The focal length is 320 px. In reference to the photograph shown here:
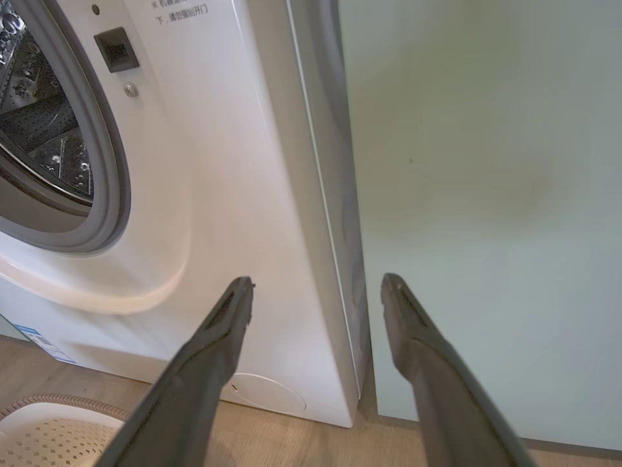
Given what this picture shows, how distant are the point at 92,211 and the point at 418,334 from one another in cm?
32.5

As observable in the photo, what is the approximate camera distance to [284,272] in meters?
0.25

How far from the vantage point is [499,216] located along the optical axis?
182mm

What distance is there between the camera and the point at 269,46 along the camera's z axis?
15.6 cm

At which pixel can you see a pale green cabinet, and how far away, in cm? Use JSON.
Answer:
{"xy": [516, 194], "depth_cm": 17.1}

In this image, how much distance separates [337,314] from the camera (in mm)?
293

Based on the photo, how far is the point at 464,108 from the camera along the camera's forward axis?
0.15m

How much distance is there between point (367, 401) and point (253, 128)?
0.43 metres

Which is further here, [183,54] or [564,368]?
[564,368]

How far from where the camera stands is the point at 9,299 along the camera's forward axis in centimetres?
47.4

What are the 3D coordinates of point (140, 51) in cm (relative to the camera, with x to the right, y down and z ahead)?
(-10.0, -10.7, 18.5)

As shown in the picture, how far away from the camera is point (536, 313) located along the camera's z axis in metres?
0.22

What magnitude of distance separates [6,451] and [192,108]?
1.774 feet

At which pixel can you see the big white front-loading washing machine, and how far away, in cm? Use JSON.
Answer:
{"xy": [210, 162], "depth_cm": 20.2}

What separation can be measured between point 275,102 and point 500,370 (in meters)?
0.28

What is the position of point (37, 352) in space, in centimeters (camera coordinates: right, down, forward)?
(-61.9, 27.0, 70.2)

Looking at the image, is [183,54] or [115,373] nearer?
[183,54]

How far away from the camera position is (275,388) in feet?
1.32
